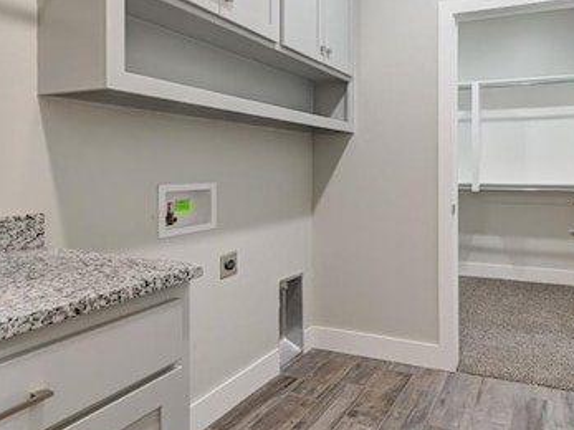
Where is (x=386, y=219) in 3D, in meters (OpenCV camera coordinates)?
(0.62, 0.02, 2.56)

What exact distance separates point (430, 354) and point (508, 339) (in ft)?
2.21

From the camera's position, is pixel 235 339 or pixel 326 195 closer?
pixel 235 339

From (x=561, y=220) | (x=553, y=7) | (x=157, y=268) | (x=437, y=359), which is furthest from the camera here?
(x=561, y=220)

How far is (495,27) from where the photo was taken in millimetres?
3748

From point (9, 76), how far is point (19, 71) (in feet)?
0.10

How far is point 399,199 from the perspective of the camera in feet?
8.21

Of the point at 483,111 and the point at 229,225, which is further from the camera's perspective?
the point at 483,111

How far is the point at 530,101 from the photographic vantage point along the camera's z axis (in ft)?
12.3

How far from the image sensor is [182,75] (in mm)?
1855

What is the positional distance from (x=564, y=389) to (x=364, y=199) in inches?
58.5

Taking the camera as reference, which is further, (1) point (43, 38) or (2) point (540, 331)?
(2) point (540, 331)

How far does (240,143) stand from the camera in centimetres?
220

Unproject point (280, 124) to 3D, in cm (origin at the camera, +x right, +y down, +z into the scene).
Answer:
(-2, -49, 232)

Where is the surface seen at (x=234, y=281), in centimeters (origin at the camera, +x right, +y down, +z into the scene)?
(-22, 31, 224)

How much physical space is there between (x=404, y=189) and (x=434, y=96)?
57cm

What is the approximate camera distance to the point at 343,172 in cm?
269

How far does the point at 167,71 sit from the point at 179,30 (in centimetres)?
17

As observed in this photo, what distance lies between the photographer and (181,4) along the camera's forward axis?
147 centimetres

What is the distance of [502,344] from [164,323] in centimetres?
233

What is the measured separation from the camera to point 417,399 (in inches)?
86.1

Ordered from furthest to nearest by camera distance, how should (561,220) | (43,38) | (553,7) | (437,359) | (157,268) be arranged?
1. (561,220)
2. (437,359)
3. (553,7)
4. (43,38)
5. (157,268)

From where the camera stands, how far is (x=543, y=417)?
191 cm
